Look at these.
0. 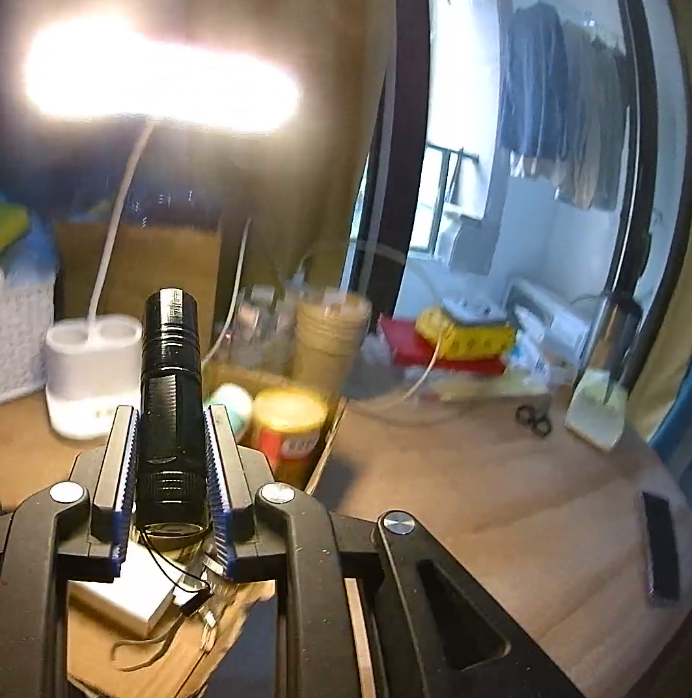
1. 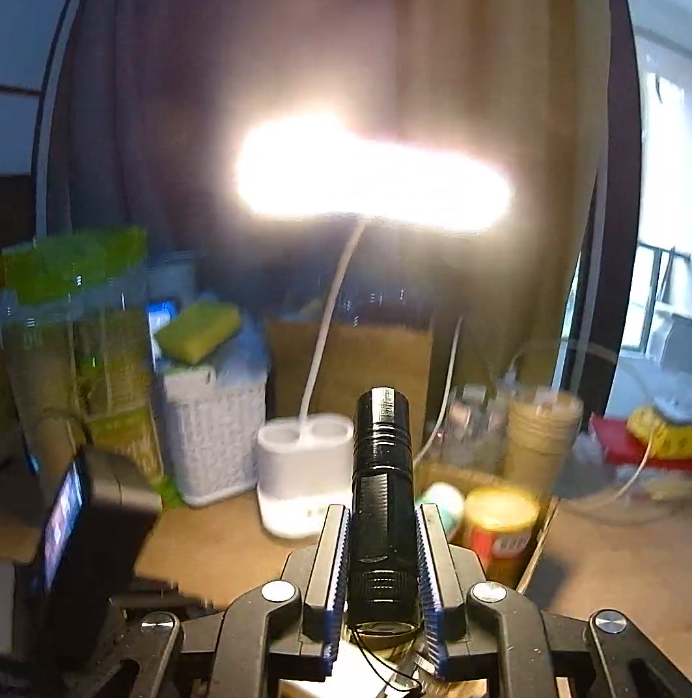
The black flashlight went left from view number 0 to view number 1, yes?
no
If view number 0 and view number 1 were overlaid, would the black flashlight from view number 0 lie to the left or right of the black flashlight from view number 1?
left
